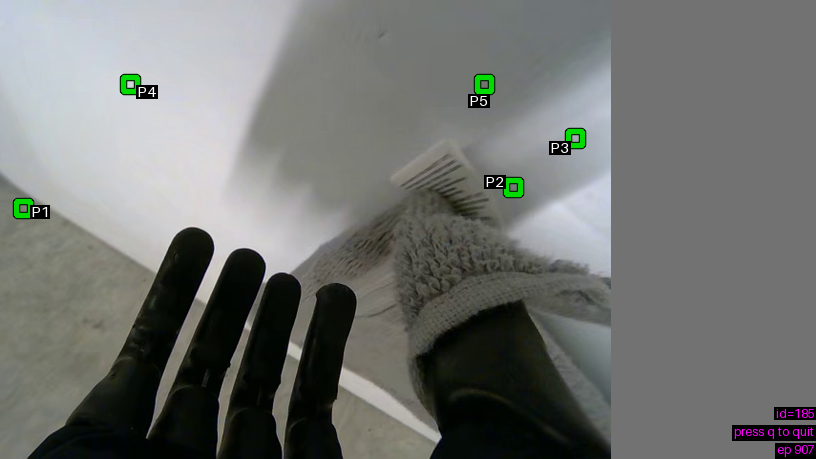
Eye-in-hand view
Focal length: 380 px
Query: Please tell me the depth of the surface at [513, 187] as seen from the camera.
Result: 5.5 inches.
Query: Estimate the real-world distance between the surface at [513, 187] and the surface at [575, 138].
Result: 1.1 inches.
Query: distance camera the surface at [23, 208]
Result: 22.3 inches.
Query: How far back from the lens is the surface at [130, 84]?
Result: 8.0 inches.
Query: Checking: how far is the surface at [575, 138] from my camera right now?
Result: 4.6 inches.
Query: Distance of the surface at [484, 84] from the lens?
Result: 4.6 inches.
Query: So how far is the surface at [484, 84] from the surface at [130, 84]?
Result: 7.0 inches.
